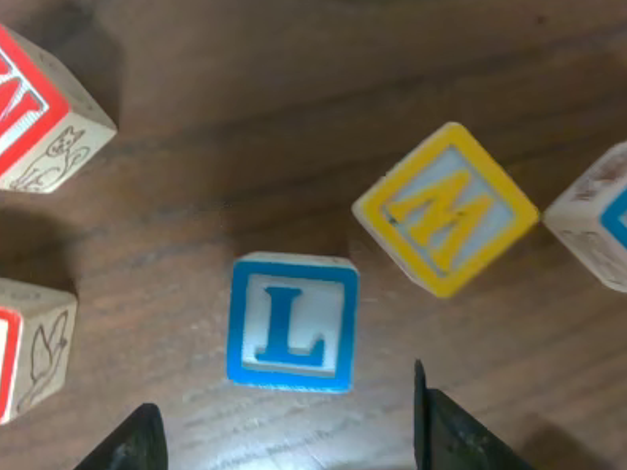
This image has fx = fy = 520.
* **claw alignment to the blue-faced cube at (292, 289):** Right by 0.3 centimetres; up by 1.4 centimetres.
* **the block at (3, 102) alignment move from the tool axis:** Left by 6.8 centimetres; up by 5.3 centimetres.
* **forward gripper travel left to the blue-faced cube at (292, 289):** 3.4 centimetres.
